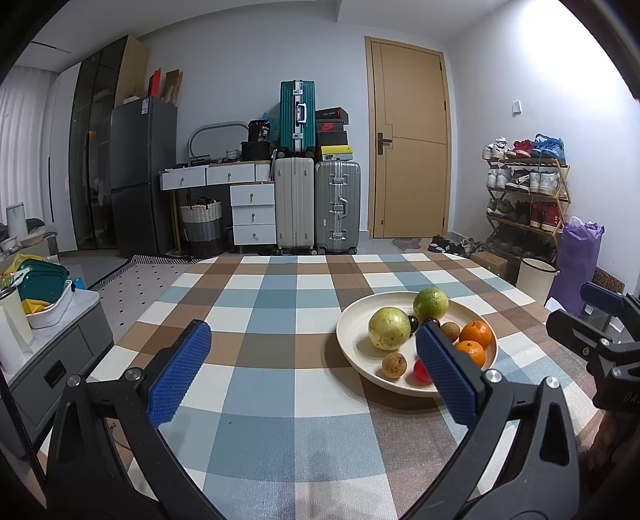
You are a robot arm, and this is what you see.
Given pixel [175, 431] and pixel [390, 325], the farther one from the lens is pixel [390, 325].
Looking through the camera, pixel [269, 252] is about 2.00 m away.
The distance from the camera to pixel [342, 377] is 0.23 m.
Pixel [133, 125] has a depth from the camera of 1.52 m.
Between pixel [175, 431] and pixel [390, 325], the distance is 0.23 m.
From the look of it, pixel [335, 40] is 1.86 m from the camera.
From where the picture was taken, pixel [135, 137] is about 1.55 m away.
